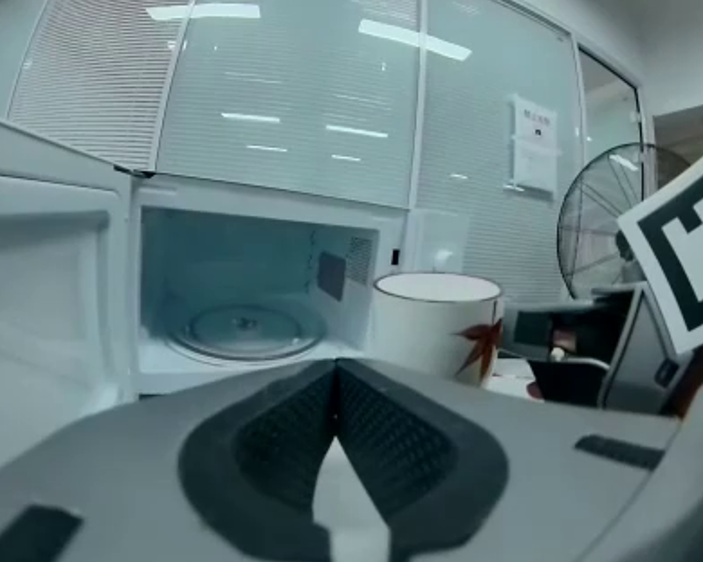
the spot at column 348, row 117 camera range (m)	0.96
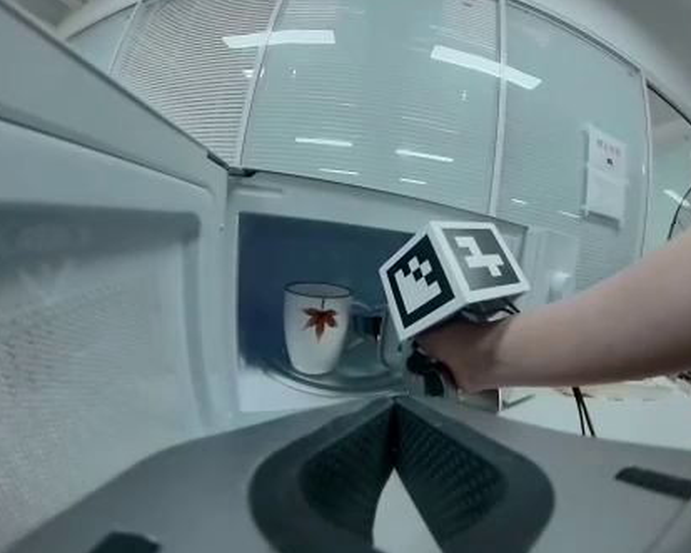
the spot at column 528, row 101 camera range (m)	0.82
